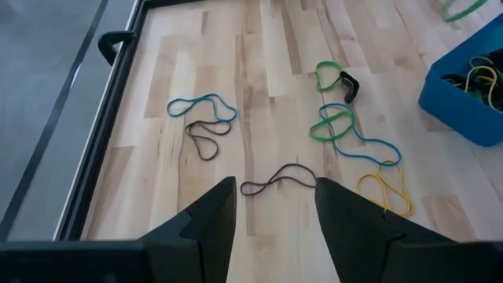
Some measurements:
how far till the fingertips are even with the blue bin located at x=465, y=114
Roughly is fine.

22 centimetres.

In order to align with the blue bin, should the arm translate left or right?

Right.

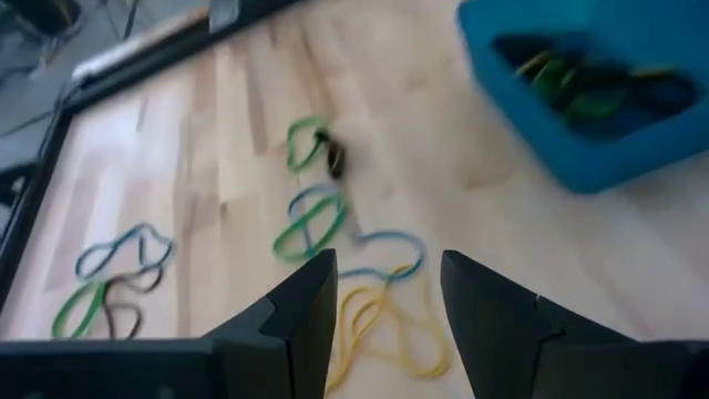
how far till the fingertips are even with the blue bin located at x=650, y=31
Roughly is fine.

20 centimetres.

In order to align with the blue bin, should the arm translate left or right?

Right.

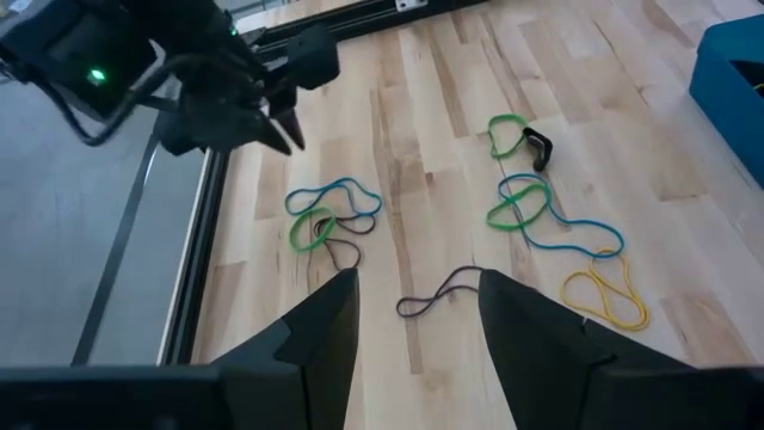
how far till the fingertips are even with the blue bin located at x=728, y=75
Roughly is fine.

29 centimetres.

In order to align with the blue bin, should the arm translate left or right?

Right.

